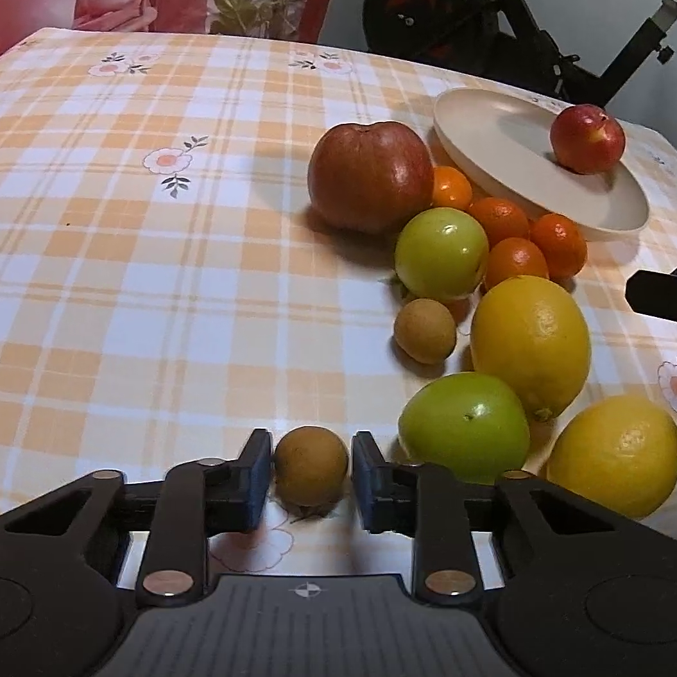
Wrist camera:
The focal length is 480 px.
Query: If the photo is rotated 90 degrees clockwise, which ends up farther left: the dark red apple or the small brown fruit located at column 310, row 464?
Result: the small brown fruit
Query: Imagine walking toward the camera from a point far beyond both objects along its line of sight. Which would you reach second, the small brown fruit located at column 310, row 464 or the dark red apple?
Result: the small brown fruit
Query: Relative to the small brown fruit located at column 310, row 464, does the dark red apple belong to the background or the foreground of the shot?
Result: the background
